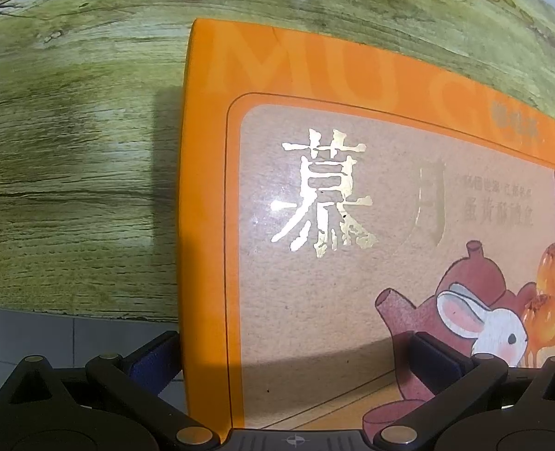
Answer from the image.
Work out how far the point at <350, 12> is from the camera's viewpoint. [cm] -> 24.8 cm.
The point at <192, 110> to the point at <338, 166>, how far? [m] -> 0.062 m.
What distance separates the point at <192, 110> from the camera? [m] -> 0.126 m.
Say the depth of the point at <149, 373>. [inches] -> 4.1 in.
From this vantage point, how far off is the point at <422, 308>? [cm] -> 13.8 cm.
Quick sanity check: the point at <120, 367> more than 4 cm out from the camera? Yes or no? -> Yes.
